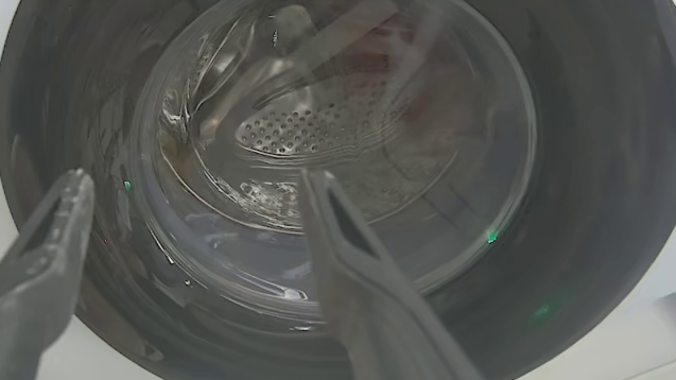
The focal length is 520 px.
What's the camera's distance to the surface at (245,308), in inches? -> 19in.
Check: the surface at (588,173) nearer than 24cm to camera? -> No.
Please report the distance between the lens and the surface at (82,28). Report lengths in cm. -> 32cm.
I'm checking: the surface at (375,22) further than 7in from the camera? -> Yes.
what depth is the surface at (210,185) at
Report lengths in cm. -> 48cm.
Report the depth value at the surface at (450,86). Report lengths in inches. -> 17in.
